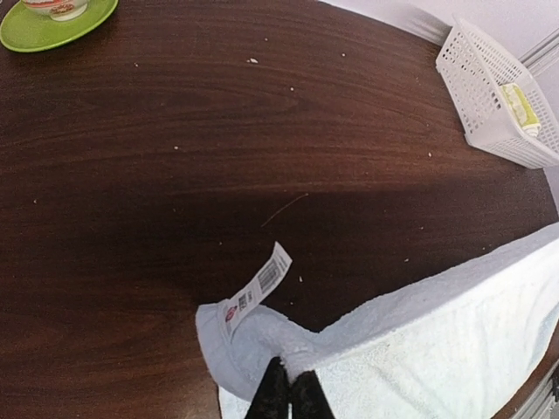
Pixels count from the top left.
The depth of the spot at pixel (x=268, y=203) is 250 mm.
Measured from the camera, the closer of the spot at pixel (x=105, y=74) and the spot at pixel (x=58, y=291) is the spot at pixel (x=58, y=291).
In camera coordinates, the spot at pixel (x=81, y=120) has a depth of 209 mm.
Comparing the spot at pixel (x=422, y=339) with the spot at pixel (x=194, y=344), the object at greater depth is the spot at pixel (x=422, y=339).
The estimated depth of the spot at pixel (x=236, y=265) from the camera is 224 mm.
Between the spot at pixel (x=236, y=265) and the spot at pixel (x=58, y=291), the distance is 143 mm.
